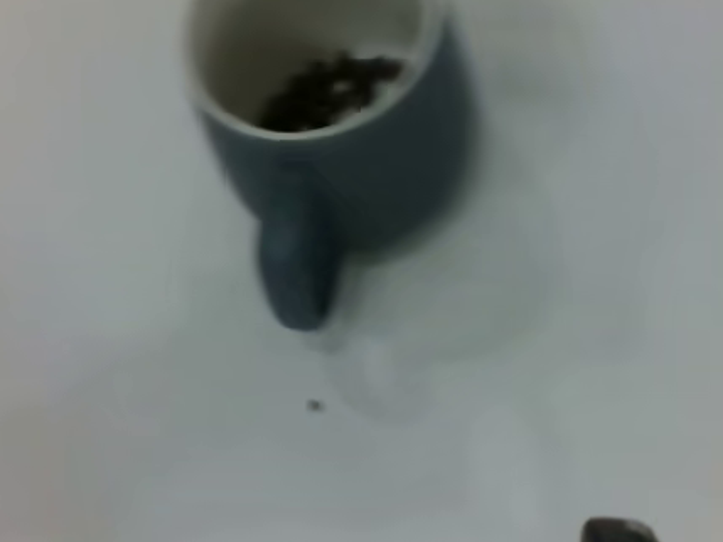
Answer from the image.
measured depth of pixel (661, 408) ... 13.3 inches
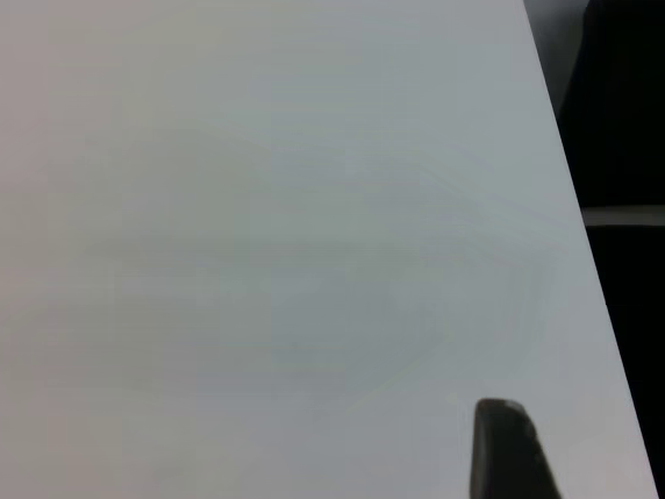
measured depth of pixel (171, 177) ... 22.4 inches
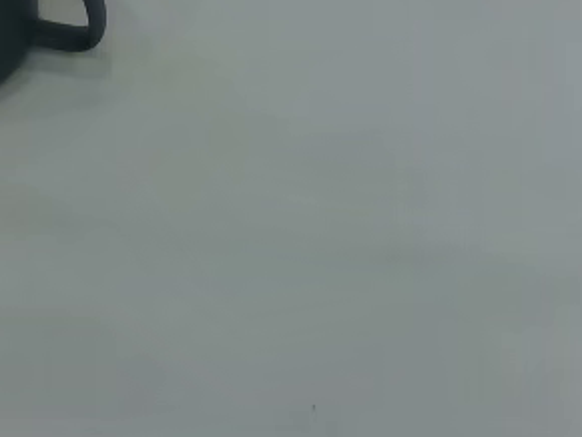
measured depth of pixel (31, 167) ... 22.0 inches
